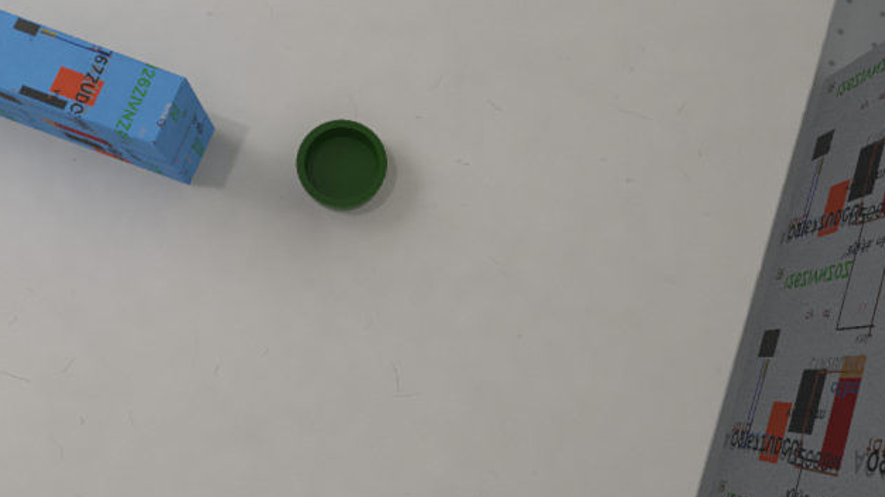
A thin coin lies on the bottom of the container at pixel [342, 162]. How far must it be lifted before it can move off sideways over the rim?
1.4 centimeters.

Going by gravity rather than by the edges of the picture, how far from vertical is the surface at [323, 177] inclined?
90°.

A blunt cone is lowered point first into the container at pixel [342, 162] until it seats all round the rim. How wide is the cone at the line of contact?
3.7 centimeters.

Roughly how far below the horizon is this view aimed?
80°.

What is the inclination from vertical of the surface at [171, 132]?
0°.

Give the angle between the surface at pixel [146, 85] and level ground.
0°.

